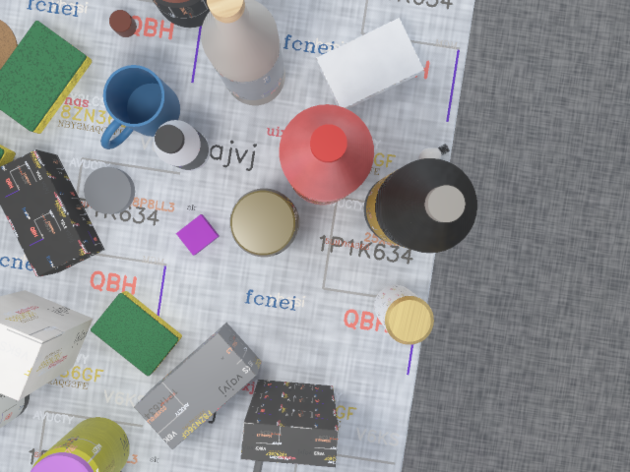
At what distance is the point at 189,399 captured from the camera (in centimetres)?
79.6

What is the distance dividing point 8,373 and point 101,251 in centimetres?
20.5

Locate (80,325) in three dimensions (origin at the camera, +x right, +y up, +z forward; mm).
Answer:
(-280, -108, 828)

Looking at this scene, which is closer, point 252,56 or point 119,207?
point 252,56

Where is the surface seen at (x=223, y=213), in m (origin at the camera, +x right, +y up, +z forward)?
(-0.115, 0.028, 0.872)

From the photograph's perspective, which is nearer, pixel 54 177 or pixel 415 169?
pixel 415 169

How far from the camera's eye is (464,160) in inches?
66.05

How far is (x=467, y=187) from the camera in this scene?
621mm

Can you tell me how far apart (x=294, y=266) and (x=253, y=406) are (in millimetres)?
196

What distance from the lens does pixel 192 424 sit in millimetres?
796

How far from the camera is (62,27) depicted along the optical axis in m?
0.86

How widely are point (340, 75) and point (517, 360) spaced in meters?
1.08

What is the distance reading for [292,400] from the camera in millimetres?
788

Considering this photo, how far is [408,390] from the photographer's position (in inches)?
34.57

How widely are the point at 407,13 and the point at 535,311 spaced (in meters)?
1.03

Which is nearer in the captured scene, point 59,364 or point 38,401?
point 59,364

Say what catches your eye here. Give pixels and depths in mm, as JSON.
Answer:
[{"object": "cylinder", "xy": [122, 24], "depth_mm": 840}, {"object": "box", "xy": [36, 341], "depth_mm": 710}]

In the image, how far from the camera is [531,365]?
1690 millimetres
